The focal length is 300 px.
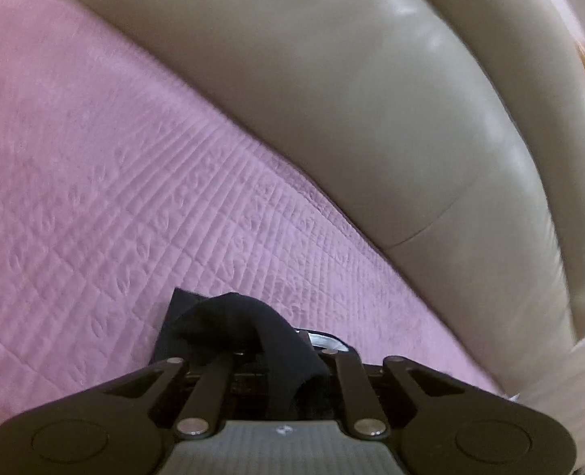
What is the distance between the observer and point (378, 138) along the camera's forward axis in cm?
38.1

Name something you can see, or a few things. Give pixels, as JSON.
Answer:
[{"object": "pink quilted bedspread", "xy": [102, 204]}]

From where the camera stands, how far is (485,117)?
0.365 m

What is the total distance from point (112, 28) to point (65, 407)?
43.6cm

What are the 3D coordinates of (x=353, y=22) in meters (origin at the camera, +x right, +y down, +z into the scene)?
(0.073, -0.265, 0.297)

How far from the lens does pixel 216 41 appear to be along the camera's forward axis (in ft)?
1.010

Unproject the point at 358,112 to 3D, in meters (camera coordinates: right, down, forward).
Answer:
(0.085, -0.162, 0.361)

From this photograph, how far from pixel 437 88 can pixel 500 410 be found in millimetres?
406

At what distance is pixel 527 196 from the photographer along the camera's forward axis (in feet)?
1.376

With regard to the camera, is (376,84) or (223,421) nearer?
(223,421)

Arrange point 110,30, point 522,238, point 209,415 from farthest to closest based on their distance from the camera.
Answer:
1. point 522,238
2. point 110,30
3. point 209,415

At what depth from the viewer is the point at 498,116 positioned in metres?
0.368

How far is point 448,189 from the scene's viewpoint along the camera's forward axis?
414 mm

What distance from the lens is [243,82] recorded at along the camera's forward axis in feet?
1.125

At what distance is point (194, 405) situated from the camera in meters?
0.063

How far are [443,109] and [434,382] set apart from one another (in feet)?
1.294

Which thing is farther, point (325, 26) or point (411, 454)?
point (325, 26)

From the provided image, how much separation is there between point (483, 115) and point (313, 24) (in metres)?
0.279
